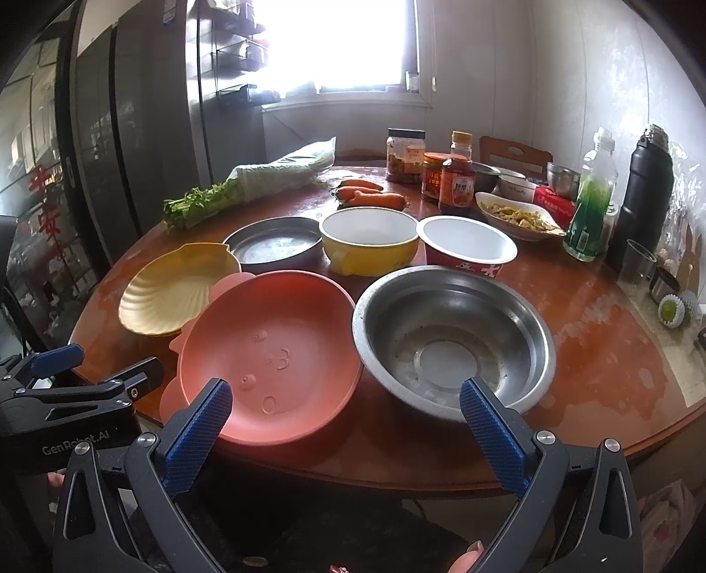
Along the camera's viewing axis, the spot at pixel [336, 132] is 1.286 m out.
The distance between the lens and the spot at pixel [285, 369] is 0.193 m.
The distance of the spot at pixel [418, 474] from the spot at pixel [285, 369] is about 0.118 m.
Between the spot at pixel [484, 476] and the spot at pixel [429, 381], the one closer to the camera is the spot at pixel [484, 476].
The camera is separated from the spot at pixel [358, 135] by 1.286 m.
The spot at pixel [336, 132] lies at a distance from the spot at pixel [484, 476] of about 1.561 m.
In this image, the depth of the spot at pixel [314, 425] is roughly 0.139 m.
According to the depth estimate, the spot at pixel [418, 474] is 0.137 m from the camera.
